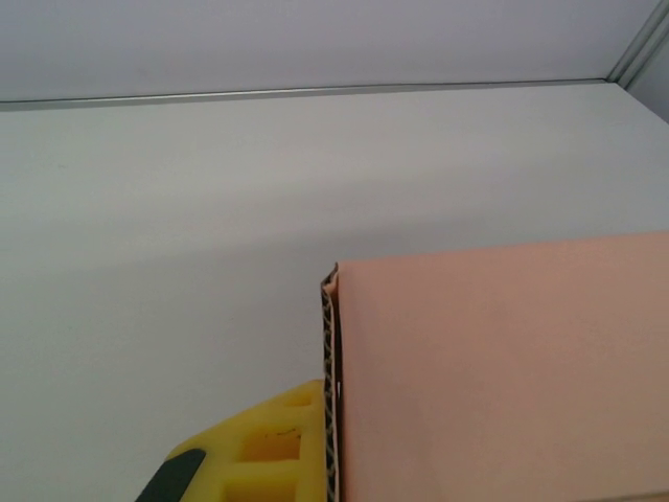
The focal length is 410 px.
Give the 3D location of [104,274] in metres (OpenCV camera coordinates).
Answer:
(-0.170, 0.017, 0.303)

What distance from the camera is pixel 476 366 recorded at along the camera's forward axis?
8.1 centimetres

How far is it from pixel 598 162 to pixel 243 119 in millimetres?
433

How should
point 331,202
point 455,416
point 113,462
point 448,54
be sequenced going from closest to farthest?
point 455,416 < point 113,462 < point 331,202 < point 448,54

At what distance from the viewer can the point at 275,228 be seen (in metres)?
0.357

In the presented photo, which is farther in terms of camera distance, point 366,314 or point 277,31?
point 277,31

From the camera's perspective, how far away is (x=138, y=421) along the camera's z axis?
0.798 feet

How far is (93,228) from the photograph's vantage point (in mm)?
329

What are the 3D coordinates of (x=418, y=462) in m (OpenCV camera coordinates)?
(0.014, 0.034, 0.066)

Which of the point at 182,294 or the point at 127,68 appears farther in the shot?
the point at 127,68

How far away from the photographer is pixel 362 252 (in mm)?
354

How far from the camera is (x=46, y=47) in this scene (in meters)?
0.414

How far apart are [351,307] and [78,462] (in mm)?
224

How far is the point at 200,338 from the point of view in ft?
0.928

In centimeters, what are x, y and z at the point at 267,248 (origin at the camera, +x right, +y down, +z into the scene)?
(-5.4, -0.2, 34.2)

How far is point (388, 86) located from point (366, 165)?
0.181 m

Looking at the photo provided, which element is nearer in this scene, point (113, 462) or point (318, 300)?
point (113, 462)

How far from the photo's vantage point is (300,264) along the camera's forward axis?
0.337 meters

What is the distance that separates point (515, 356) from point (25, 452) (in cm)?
26.7

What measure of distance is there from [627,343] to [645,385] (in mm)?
11

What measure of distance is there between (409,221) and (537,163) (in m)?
0.209

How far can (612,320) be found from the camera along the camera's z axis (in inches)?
3.59

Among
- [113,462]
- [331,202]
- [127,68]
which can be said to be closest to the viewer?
[113,462]
